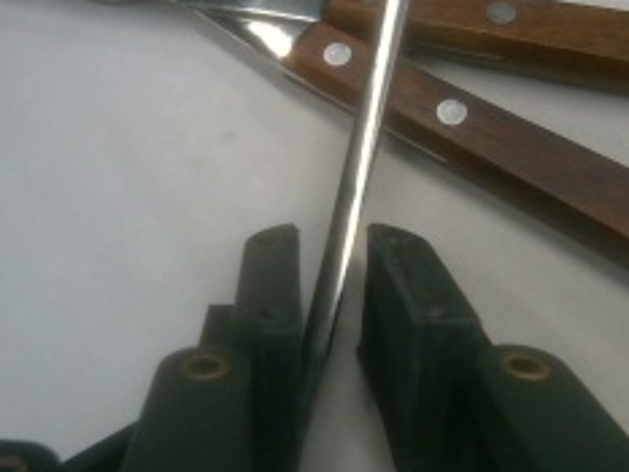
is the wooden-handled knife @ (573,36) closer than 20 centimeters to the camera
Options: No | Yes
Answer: Yes
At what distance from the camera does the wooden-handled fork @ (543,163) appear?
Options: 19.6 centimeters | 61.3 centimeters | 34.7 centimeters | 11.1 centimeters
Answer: 11.1 centimeters
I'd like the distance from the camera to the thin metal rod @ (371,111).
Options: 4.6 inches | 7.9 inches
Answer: 4.6 inches
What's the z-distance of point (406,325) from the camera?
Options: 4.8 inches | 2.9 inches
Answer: 2.9 inches
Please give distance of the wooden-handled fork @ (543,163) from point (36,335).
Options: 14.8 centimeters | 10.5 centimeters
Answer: 10.5 centimeters
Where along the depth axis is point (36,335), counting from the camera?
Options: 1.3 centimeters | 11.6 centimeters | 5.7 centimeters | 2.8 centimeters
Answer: 11.6 centimeters
